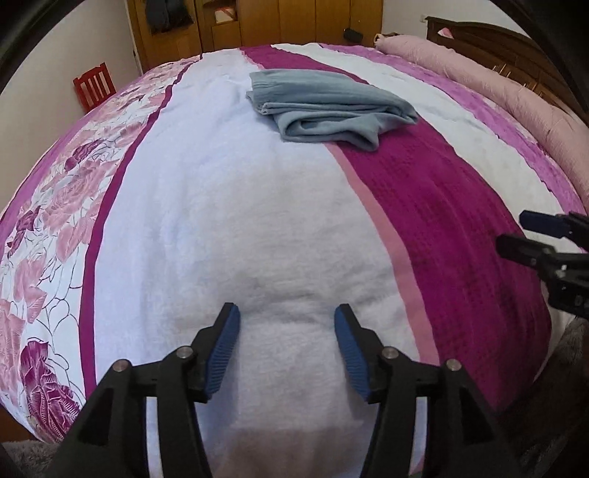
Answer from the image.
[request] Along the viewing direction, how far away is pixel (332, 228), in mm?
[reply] Its depth is about 133mm.
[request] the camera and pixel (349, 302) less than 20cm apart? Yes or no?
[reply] Yes.
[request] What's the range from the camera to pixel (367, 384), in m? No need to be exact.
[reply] I'd estimate 0.06m.
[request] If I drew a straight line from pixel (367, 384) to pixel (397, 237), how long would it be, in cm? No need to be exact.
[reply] It's about 9cm.
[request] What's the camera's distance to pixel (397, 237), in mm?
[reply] 128mm.
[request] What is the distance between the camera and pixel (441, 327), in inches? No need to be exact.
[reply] Pixel (441, 327) sits about 4in away.
